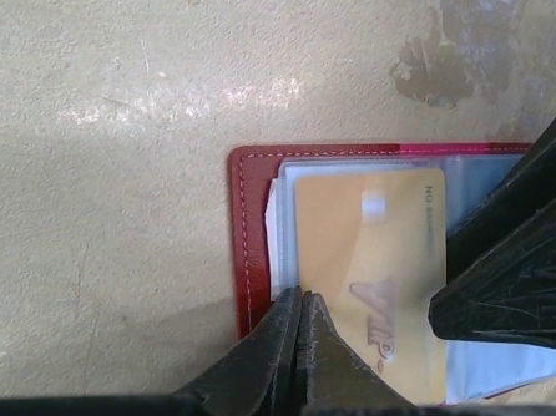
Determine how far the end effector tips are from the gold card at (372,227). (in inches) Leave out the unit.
1.3
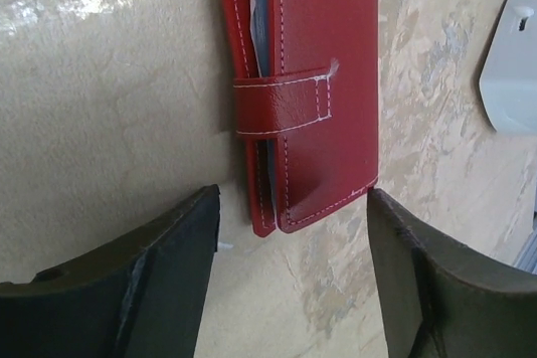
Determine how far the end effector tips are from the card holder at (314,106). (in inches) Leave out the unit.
1.3
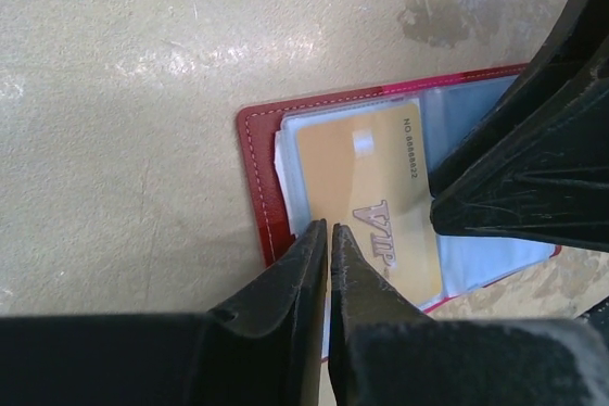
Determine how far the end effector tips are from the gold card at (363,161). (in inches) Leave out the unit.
1.3
